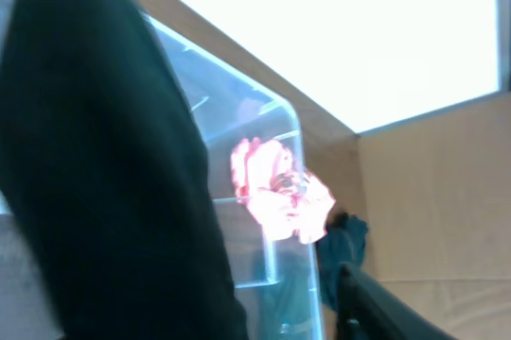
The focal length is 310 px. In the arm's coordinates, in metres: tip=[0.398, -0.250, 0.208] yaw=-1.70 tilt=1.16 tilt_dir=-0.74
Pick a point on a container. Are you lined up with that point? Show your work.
Container: pixel (238, 110)
Spot straight below the gripper: (5, 286)
Error right in the picture ≈ 0.129 m
Error up in the picture ≈ 0.173 m
Picture right, in the arm's axes = (cos(yaw), sin(yaw)) = (cos(-1.70), sin(-1.70)) = (-0.129, -0.992)
Picture up, in the arm's axes = (-sin(yaw), cos(yaw)) = (0.992, -0.129)
Move = error right · picture right + error up · picture up = 0.129 · (-0.129, -0.992) + 0.173 · (0.992, -0.129) = (0.155, -0.150) m
Target = tip + move = (0.398, -0.250) + (0.155, -0.150) = (0.553, -0.400) m
Distance to move = √(0.155² + (-0.150)²) = 0.216 m
Lined up (within 0.02 m)? 0.216 ≥ 0.02, so no
